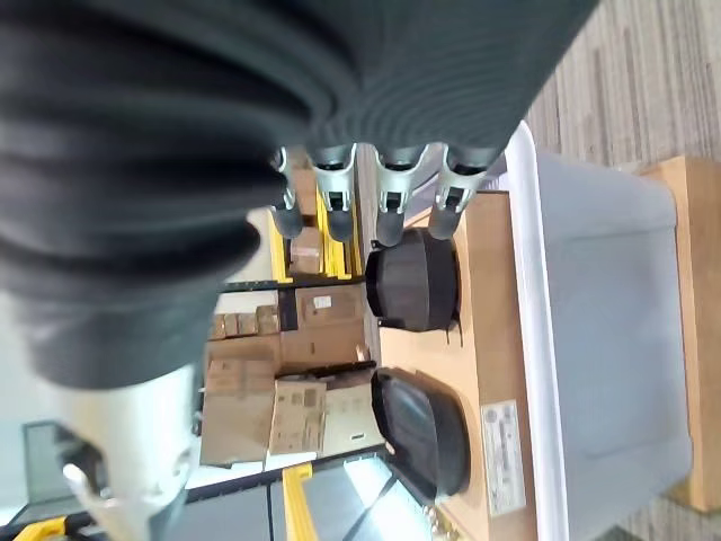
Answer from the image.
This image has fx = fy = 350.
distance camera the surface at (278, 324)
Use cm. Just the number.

205.9

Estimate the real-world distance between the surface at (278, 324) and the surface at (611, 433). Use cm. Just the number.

176.4

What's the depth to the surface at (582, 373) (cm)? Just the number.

42.5

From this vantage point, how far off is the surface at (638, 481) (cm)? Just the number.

47.5

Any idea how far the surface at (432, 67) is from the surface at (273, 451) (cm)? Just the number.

180.1

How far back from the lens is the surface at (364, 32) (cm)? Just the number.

6.1

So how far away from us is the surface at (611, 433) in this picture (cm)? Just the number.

44.9

